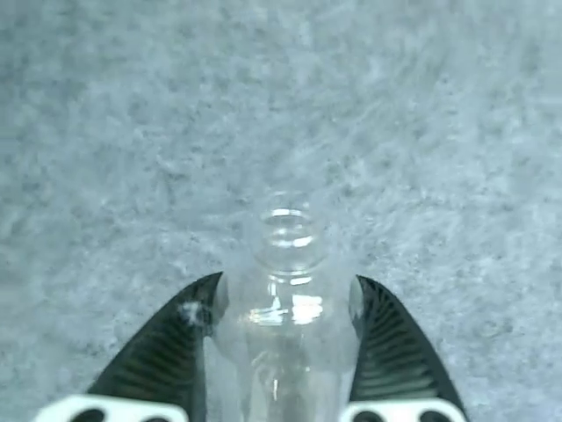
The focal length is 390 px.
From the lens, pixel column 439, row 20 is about 127 mm away.
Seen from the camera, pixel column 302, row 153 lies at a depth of 134 mm.
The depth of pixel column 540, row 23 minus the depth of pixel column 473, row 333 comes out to -23 mm.
